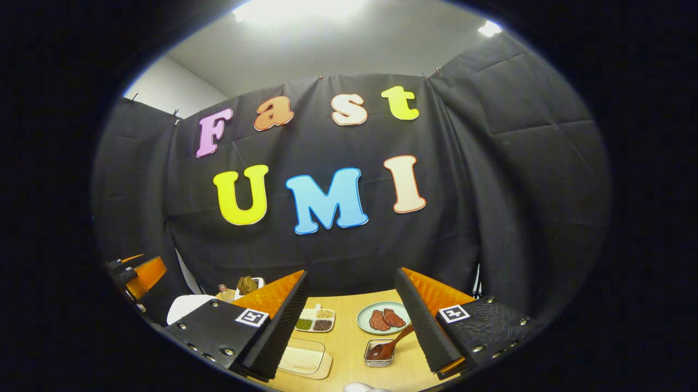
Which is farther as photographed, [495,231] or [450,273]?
[450,273]

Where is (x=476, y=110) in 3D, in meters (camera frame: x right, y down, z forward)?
(0.686, -0.550, 0.648)

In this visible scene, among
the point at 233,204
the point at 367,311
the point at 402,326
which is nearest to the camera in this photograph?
the point at 402,326

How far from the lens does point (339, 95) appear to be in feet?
2.810

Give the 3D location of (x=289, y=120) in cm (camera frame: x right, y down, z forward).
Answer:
(-31.8, -47.3, 80.2)

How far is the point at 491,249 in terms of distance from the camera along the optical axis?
0.604 m

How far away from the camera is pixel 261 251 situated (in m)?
0.771

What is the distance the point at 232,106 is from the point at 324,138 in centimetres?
69.0

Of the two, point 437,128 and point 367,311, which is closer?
point 367,311

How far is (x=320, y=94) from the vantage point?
84.4 cm

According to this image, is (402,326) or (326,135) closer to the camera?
(402,326)

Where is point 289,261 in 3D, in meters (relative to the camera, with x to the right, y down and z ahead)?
(-0.299, 0.347, 0.785)

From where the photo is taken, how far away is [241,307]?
0.207 feet

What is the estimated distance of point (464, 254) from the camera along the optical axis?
29.57 inches

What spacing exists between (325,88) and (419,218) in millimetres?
993

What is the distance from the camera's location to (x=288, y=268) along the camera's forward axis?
2.572ft

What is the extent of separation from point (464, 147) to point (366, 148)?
0.555m

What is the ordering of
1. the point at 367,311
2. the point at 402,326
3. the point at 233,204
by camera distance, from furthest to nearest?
the point at 233,204, the point at 367,311, the point at 402,326

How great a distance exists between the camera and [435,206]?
83.6 cm

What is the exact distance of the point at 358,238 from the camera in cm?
81.6

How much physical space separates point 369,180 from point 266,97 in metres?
0.835

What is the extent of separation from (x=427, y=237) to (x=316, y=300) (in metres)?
0.642

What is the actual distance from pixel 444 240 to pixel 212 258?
1.291 m
